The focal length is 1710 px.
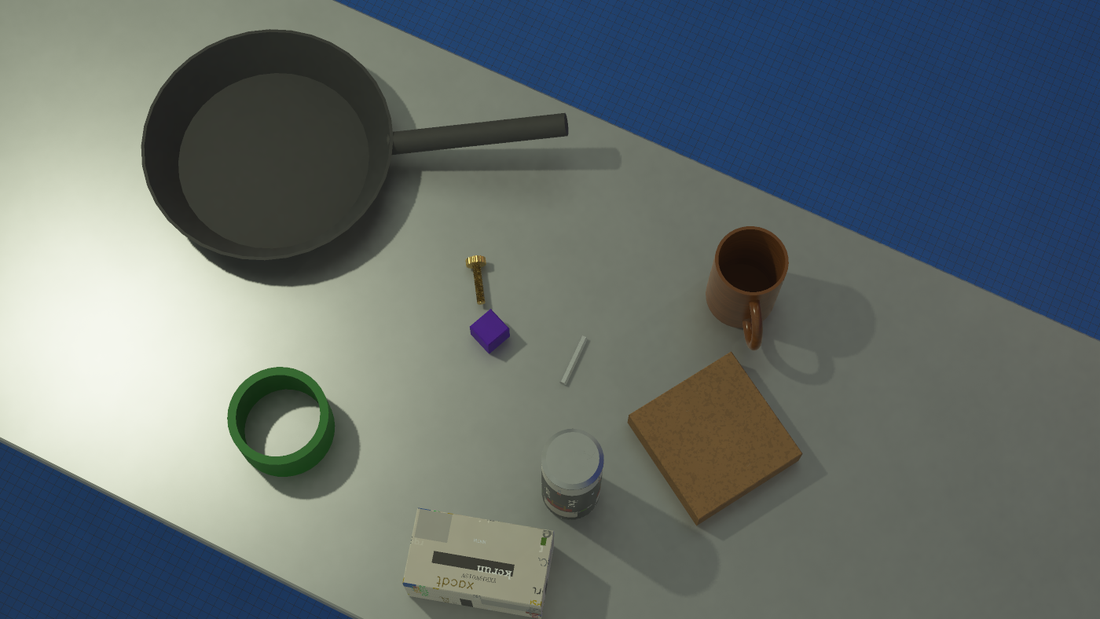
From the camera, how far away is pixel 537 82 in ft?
8.605

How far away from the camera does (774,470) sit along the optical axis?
60.77 inches

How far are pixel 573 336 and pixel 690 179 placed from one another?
197 millimetres

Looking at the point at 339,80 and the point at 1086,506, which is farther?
the point at 339,80

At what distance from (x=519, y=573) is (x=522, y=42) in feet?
4.386

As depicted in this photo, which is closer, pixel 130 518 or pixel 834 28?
pixel 130 518

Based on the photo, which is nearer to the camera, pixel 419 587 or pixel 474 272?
pixel 419 587

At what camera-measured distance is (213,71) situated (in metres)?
1.675

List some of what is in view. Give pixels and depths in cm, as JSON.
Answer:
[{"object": "pan", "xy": [284, 144], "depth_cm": 167.3}, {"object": "bolt", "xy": [477, 273], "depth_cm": 162.0}]

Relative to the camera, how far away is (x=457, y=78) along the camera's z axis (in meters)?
1.700

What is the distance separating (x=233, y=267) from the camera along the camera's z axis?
1.636m

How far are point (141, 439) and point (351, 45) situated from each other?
44.3 centimetres

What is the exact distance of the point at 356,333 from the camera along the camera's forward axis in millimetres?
1615

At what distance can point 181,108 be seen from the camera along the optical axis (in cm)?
166.7

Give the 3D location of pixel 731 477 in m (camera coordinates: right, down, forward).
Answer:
(0.164, 0.151, 1.542)

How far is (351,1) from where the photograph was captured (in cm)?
266.7

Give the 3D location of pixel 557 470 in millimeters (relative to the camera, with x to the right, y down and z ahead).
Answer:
(6, 135, 1437)

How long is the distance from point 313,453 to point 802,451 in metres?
0.448
